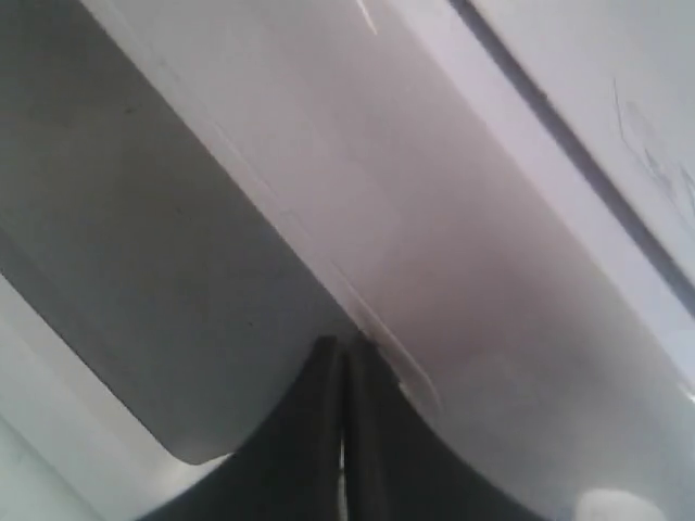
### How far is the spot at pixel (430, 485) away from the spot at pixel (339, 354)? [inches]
The direct distance between the spot at pixel (430, 485) and the spot at pixel (339, 354) works out to 1.8 inches.

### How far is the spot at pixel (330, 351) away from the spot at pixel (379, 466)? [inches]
The direct distance between the spot at pixel (330, 351) and the spot at pixel (379, 466) works out to 1.6 inches.

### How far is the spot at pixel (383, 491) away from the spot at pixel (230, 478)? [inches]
The direct distance between the spot at pixel (383, 491) and the spot at pixel (230, 478) works out to 0.7 inches.

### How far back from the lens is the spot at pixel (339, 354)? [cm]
The spot at pixel (339, 354) has a depth from the camera of 10.9 centimetres.

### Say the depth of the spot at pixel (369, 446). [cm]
The z-distance from the camera to the spot at pixel (369, 446) is 7.7 centimetres.

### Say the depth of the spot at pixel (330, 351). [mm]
Looking through the camera, the spot at pixel (330, 351) is about 109 millimetres away.

